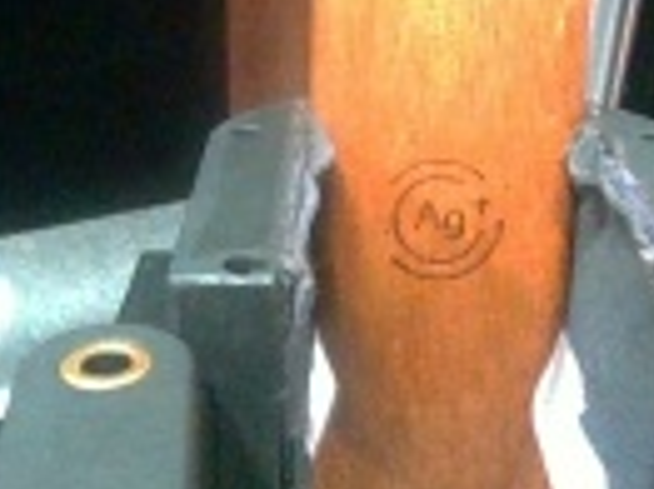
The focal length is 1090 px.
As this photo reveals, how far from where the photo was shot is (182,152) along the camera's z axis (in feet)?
4.812

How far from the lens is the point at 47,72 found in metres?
1.305

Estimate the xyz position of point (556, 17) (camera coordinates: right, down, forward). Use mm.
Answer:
(19, -19, 87)

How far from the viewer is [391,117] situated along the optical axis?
0.296 ft

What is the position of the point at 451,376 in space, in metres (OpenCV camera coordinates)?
(0.011, 0.012, 0.098)

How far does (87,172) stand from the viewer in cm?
141.7

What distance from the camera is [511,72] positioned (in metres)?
0.088

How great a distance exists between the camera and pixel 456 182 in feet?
0.299

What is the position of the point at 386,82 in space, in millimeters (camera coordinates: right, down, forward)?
(5, -14, 89)

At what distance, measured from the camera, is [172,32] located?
1348 mm

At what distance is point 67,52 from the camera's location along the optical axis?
1300mm

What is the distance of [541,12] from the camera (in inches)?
3.42
